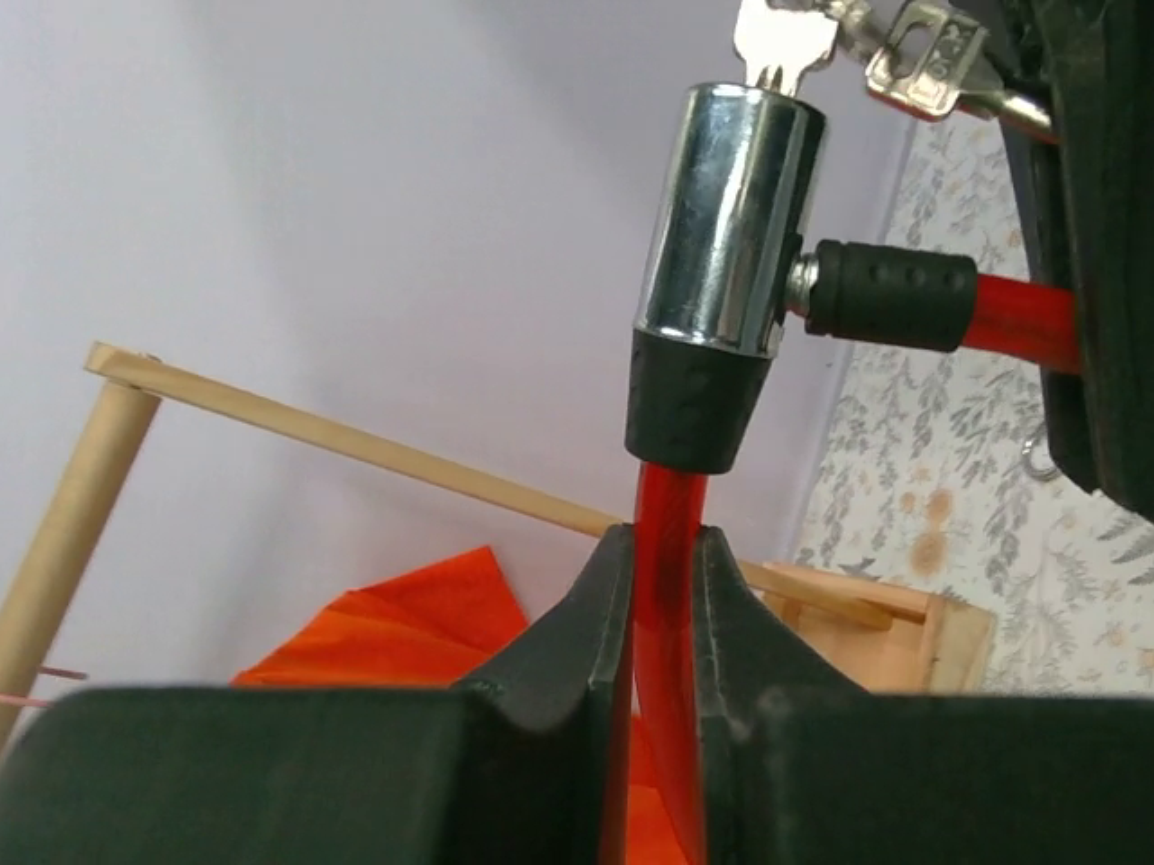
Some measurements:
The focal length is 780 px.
Prompt: Which direction of camera yaw, left or right, would bring the thin metal key at 783,36 closer to the middle of the image?
Response: Right

Prompt: Turning the picture 90 degrees clockwise into portrait, which half would hold the thin metal key at 783,36, the top or bottom?
Response: Bottom

